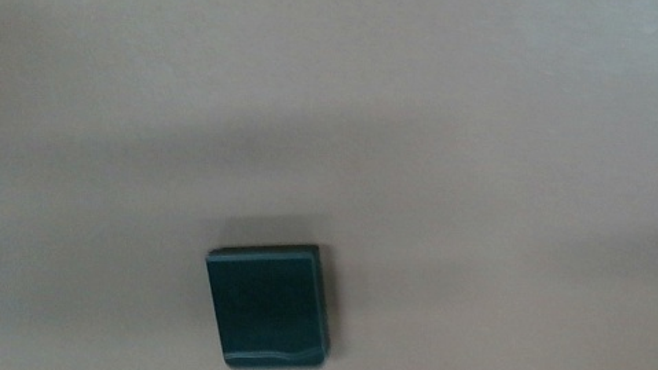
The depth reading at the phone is 0.341 metres.
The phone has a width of 0.073 metres.
